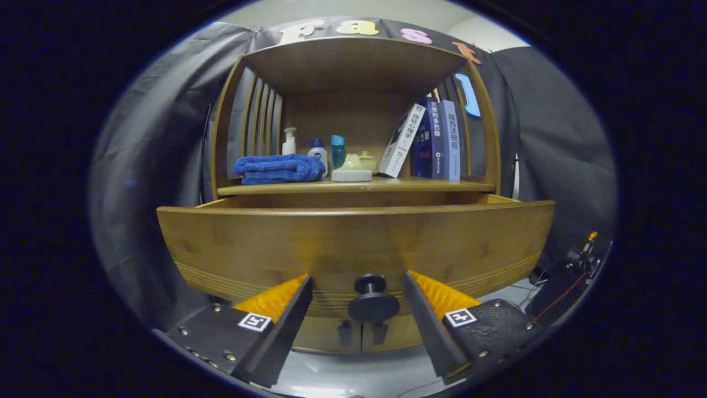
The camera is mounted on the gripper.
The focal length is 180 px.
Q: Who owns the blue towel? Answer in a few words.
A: Can't tell from the photo.
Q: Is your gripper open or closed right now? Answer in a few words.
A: It is open.
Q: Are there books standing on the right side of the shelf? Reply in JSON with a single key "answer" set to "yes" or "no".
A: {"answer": "yes"}
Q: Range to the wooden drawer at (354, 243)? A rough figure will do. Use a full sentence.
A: The camera sees the wooden drawer at (354, 243) at a depth of 14 cm.
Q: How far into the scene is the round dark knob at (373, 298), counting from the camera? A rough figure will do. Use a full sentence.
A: The camera sees the round dark knob at (373, 298) at a depth of 11 cm.
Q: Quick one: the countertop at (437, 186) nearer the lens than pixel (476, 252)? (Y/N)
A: N
